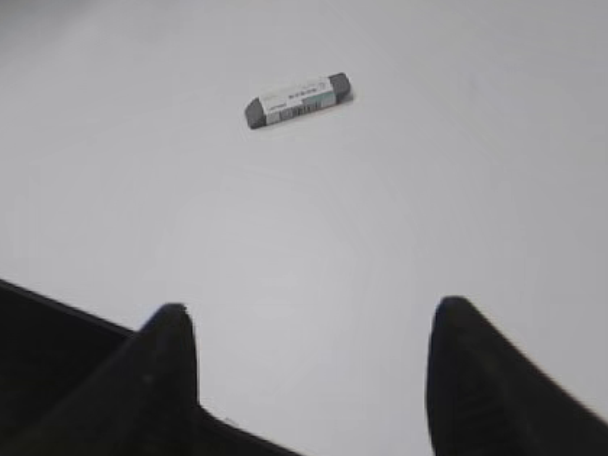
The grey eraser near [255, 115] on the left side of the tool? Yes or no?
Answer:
yes
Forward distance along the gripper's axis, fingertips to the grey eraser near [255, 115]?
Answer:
The forward offset of the grey eraser near [255, 115] from the gripper's fingertips along the gripper's axis is 30.2 cm.
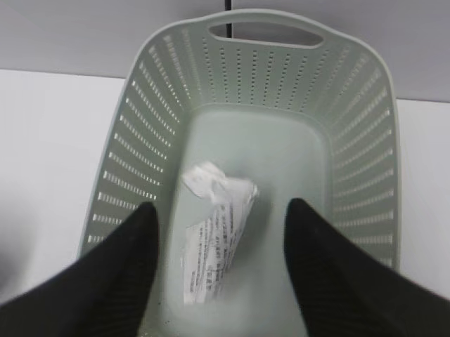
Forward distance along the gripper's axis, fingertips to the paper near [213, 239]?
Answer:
The forward offset of the paper from the gripper's fingertips along the gripper's axis is 10.1 cm.
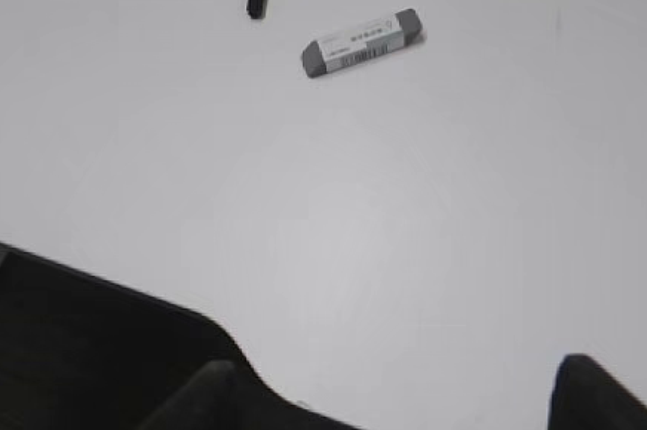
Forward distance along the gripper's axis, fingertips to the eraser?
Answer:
The forward offset of the eraser from the gripper's fingertips along the gripper's axis is 28.7 cm.
